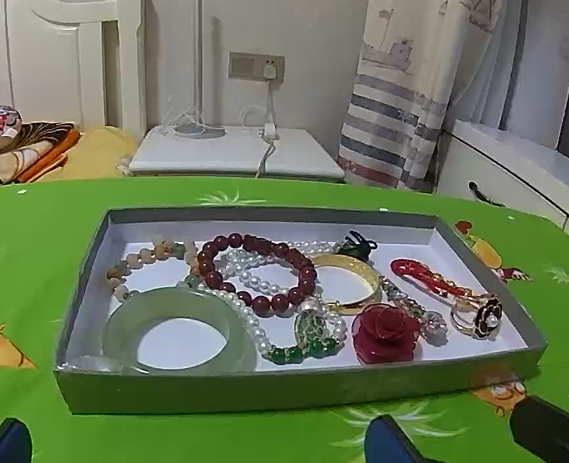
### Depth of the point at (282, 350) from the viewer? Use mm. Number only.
218

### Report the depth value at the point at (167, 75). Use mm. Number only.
1203

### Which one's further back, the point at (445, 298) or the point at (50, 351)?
point at (445, 298)

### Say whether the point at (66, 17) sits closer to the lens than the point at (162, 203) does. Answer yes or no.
No

